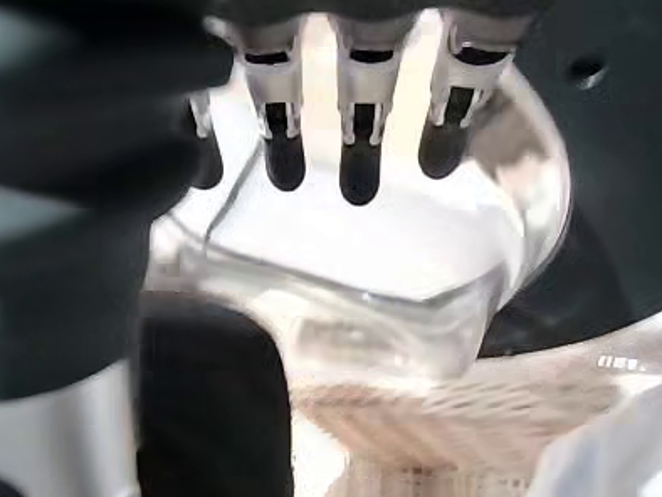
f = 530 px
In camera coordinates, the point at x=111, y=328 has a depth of 6.2 cm.
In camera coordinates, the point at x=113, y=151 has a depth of 5.4 cm.
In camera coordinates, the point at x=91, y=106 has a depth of 5.0 cm.
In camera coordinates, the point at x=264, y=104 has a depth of 16.8 cm.
